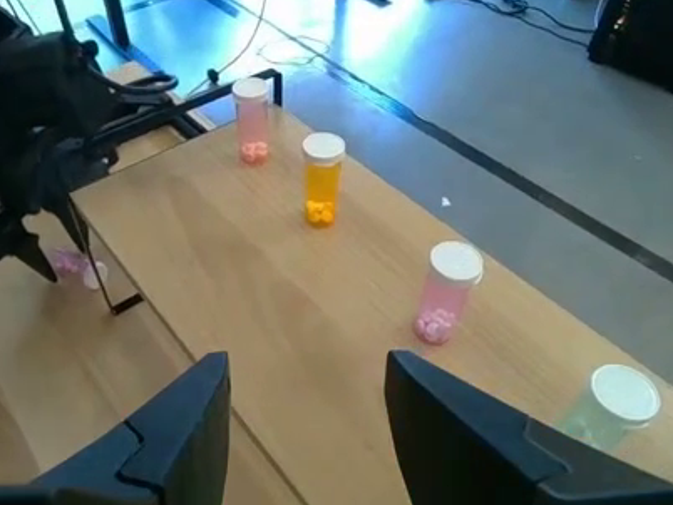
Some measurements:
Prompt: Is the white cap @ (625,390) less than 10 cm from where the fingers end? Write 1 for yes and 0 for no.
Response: 0

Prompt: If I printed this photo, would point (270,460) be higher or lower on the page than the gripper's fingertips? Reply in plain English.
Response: Point (270,460) is lower in the photo.

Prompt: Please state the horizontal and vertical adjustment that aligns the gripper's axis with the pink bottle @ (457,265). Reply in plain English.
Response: The sideways and vertical offset from the gripper's axis to the pink bottle @ (457,265) is 8.5 cm right and 3.3 cm down.

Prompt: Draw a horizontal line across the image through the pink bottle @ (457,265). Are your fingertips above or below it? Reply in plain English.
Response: The fingertips appear below the pink bottle @ (457,265) in the image.

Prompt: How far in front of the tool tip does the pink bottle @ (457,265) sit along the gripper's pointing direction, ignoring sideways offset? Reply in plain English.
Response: Only counting the approach direction, the pink bottle @ (457,265) is forward of the fingertip plane by 16.2 cm.

